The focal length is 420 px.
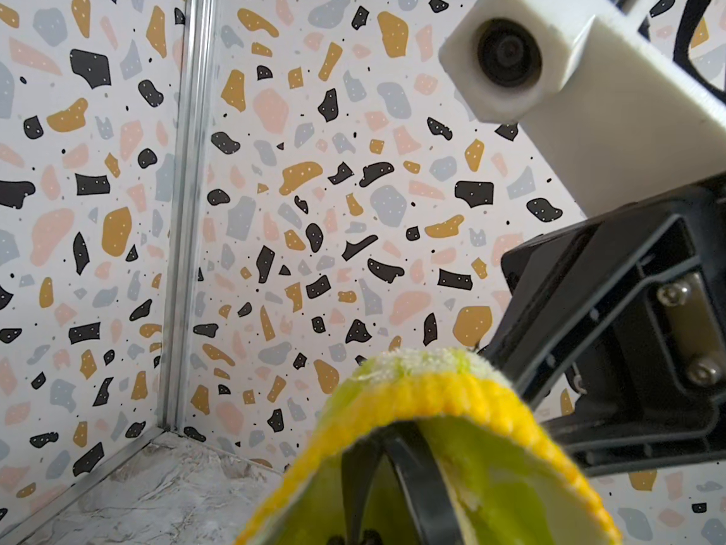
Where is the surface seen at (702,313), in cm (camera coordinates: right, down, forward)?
(8.6, 1.0, 11.1)

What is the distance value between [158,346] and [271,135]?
14.94 inches

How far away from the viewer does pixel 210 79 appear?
2.215ft

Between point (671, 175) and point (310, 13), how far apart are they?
0.628 meters

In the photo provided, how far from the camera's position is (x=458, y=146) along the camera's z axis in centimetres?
63.5

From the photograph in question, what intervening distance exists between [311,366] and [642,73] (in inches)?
25.50

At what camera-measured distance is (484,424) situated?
0.240ft

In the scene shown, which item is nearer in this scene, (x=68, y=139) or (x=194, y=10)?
(x=68, y=139)

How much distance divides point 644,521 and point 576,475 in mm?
761

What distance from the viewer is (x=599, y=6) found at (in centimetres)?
11.5

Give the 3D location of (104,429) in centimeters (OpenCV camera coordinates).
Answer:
(-39.8, 22.7, 61.7)

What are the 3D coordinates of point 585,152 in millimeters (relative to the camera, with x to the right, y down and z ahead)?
(69, -34, 141)

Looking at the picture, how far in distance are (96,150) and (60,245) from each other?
118mm

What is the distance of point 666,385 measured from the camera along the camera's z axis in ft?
0.386

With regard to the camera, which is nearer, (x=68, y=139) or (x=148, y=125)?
(x=68, y=139)

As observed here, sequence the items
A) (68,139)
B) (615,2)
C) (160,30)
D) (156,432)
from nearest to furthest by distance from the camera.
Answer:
(615,2) → (68,139) → (160,30) → (156,432)

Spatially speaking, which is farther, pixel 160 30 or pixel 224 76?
pixel 224 76

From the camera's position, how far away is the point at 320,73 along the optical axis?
2.145ft

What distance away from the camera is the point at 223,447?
0.758 meters

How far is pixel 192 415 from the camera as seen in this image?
76.2cm

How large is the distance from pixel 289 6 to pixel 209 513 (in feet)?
2.238

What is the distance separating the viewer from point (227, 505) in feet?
1.876

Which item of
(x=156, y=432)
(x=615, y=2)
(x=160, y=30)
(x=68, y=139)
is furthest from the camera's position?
(x=156, y=432)
